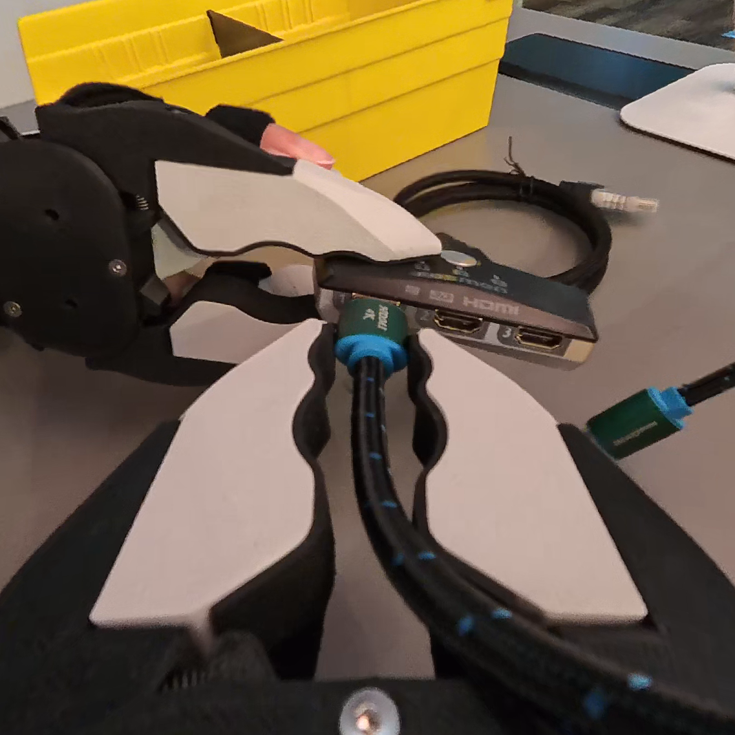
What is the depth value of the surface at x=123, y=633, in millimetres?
around 63 mm
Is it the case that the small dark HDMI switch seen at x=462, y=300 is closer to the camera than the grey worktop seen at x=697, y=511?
yes
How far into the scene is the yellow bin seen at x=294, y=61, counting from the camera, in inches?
around 11.1 in
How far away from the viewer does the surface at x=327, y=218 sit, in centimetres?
around 16.1 cm
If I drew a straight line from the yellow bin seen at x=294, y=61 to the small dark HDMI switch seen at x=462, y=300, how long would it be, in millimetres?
around 205 mm
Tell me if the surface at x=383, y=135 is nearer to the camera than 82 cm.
yes
